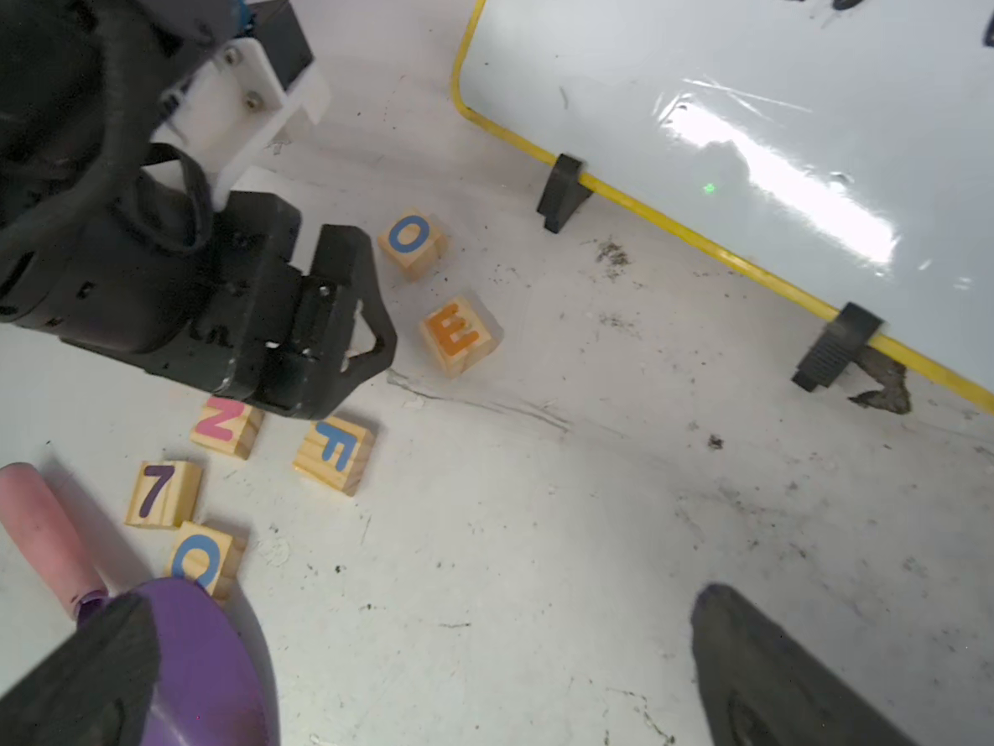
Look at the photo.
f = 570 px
Left/right offset of the purple trowel @ (195, 703) with respect to the end effector? Use a full sentence. Answer: Measured left/right from the fingertips, the purple trowel @ (195, 703) sits 0.092 m left.
Question for the scene: gripper goes 0.047 m ahead in its facing direction — is the purple trowel @ (195, 703) still beyond it? Yes or no? Answer: yes
Going by the picture from the wrist, should the gripper shift up or shift down to point at the purple trowel @ (195, 703)? Use a full sentence. Answer: For the fingers to point right at the purple trowel @ (195, 703), the wrist-cam view says move down.
